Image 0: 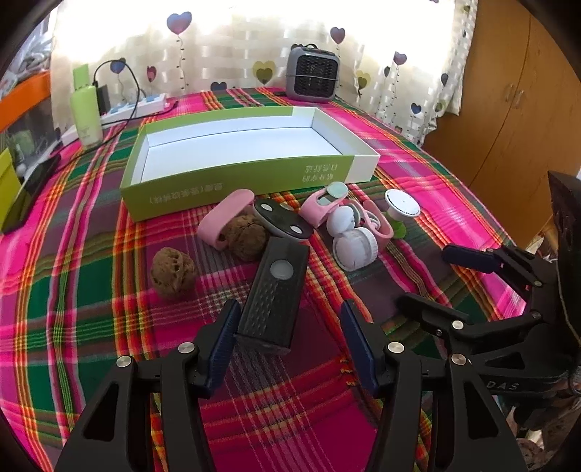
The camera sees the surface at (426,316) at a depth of 114 mm.
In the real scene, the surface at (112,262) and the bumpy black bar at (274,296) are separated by 127 mm, point to point.
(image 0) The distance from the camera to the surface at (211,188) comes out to 162 mm.
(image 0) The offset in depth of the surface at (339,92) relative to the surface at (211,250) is 455 mm.
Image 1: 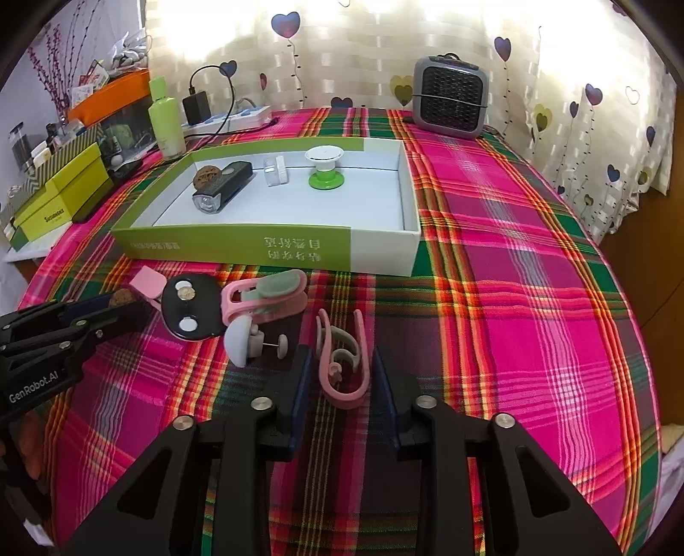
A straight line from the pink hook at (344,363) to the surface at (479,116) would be 400 mm long.
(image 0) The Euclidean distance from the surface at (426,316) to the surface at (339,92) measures 745 mm.
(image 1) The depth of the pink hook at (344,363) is 126 mm.
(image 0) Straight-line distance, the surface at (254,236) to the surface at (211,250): 37 mm.
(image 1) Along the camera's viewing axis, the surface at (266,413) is 72 mm out.
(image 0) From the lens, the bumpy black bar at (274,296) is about 105 mm away.
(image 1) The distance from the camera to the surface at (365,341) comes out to 124 mm.
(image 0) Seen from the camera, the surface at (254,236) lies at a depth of 134 mm.
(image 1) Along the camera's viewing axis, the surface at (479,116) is 296 mm out.
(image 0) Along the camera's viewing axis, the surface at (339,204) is 169 mm out.
